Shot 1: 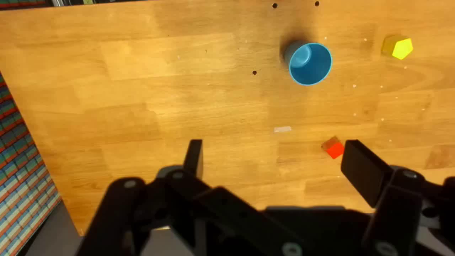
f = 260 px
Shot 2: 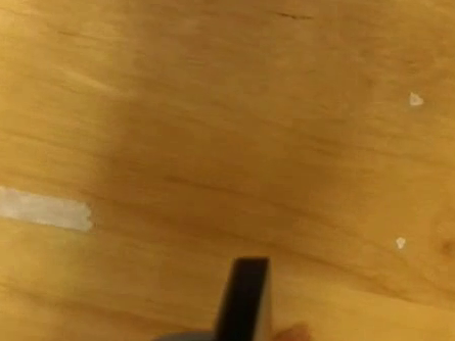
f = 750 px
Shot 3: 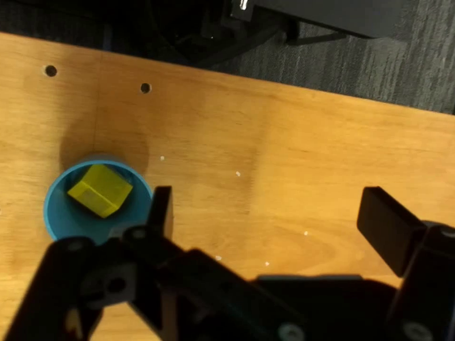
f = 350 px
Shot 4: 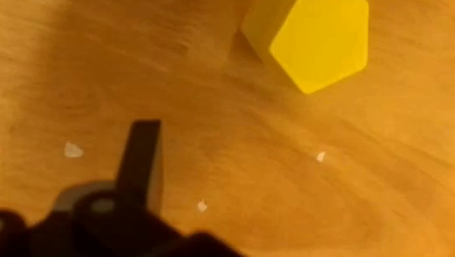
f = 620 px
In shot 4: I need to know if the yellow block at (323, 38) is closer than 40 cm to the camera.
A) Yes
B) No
A

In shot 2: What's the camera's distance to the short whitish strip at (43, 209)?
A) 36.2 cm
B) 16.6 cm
A

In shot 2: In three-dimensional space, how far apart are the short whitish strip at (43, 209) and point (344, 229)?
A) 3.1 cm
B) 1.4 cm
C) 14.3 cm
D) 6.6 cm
C

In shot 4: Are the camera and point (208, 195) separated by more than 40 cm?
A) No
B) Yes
A

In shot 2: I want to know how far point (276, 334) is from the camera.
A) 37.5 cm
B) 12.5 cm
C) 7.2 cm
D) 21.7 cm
A

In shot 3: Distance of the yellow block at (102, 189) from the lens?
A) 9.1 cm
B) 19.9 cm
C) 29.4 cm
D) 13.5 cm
C

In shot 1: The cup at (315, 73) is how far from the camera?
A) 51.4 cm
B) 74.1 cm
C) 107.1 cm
A

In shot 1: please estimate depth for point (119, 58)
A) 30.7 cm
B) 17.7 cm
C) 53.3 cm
C

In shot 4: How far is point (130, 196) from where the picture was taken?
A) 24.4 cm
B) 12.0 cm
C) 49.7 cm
B

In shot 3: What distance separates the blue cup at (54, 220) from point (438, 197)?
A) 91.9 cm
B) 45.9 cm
B

